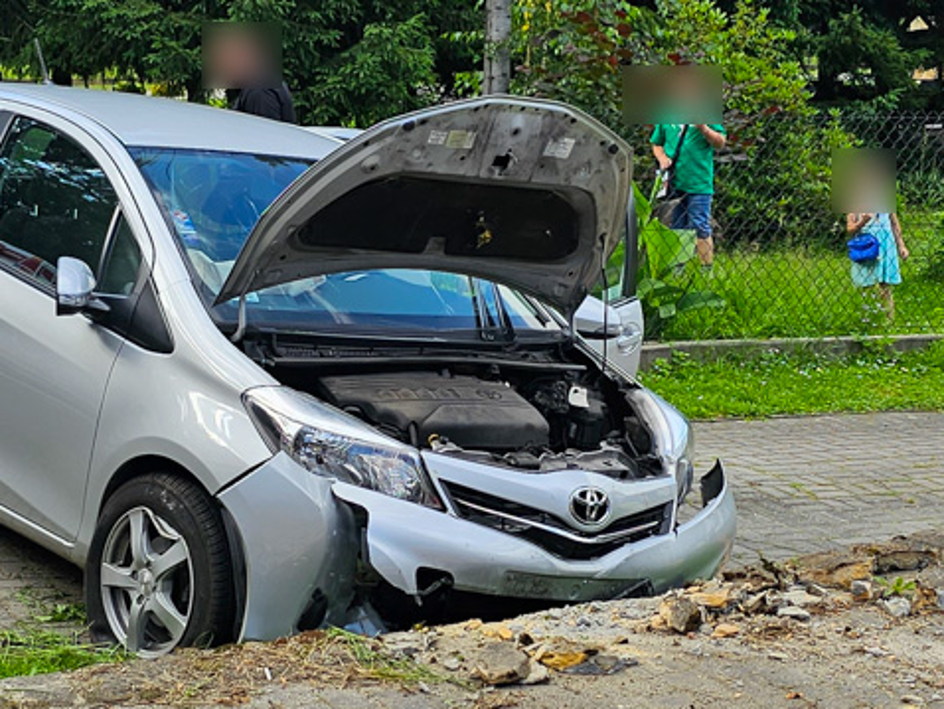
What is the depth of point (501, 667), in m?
4.840
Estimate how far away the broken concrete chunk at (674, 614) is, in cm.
534.8
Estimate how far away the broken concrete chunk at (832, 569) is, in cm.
629.7
